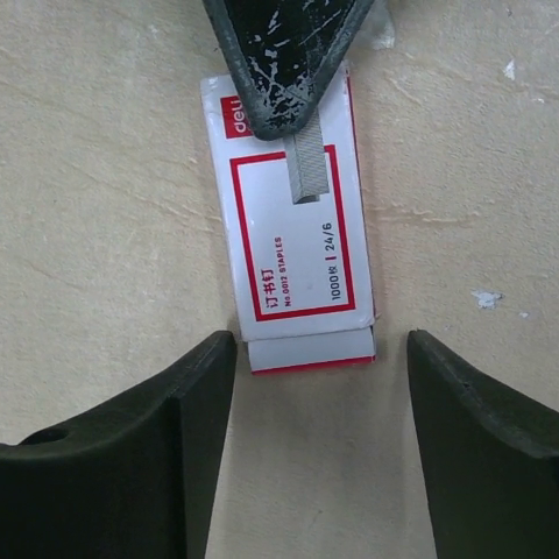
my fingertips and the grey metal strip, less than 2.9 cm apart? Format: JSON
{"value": false}
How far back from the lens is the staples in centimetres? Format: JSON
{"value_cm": 13.5}
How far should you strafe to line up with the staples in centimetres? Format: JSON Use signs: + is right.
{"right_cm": -0.5}
